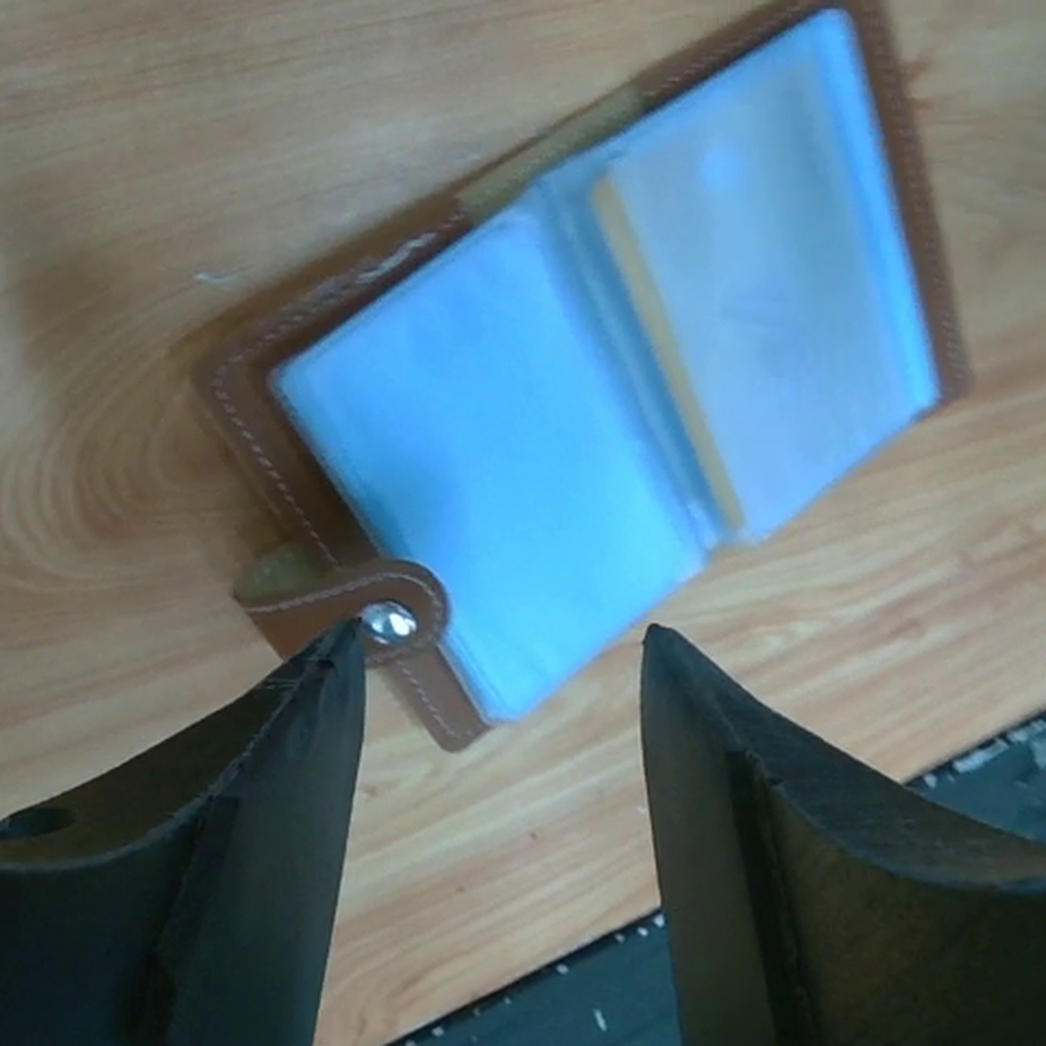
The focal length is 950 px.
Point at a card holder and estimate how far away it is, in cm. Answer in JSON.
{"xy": [548, 402], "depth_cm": 18.3}
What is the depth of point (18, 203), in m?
0.147
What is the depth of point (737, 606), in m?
0.241
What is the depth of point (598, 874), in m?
0.255
